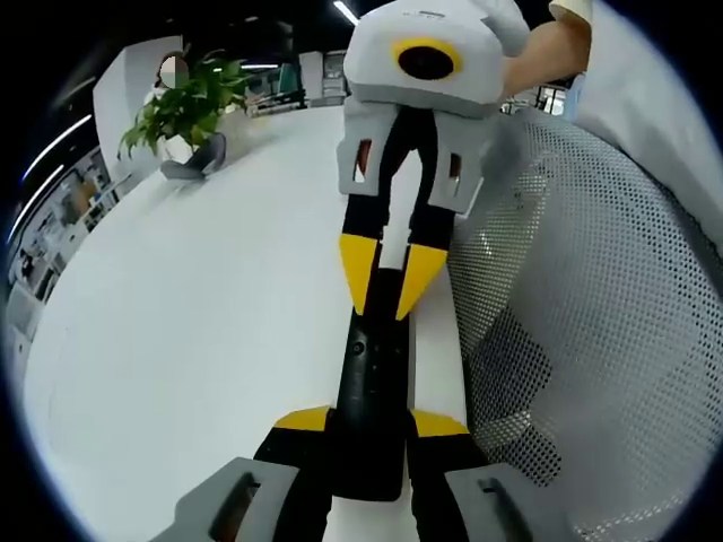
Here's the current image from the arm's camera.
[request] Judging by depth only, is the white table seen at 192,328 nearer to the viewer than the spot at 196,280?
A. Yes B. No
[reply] A
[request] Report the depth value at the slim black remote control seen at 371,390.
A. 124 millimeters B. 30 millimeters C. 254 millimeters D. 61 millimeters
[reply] A
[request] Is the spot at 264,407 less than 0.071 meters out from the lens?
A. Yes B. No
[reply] B
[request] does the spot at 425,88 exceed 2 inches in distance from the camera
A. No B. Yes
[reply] B
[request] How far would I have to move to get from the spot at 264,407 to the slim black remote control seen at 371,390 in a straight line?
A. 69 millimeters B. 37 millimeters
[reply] A
